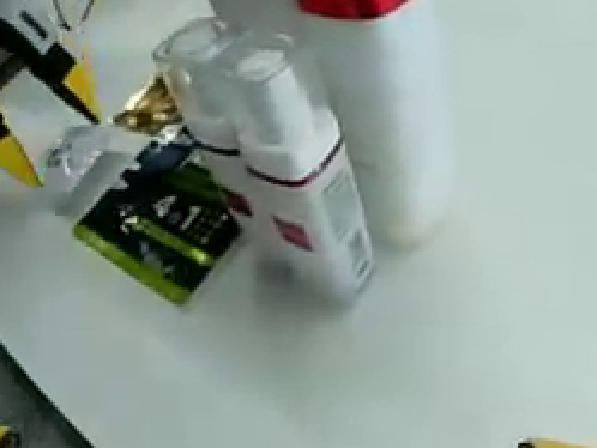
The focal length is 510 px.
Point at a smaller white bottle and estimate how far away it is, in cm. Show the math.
Location: (305, 197)
Opposite edges: (250, 179), (346, 155)
Size in pixels = sqrt((346 - 250)**2 + (179 - 155)**2) = 99 px
True size ~ 3.3 cm
Depth = focal length * true size / size in pixels = 510 * 3.3 / 99 = 17.0 cm
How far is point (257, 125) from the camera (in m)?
0.154
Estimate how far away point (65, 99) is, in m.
0.346
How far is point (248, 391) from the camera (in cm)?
20.4
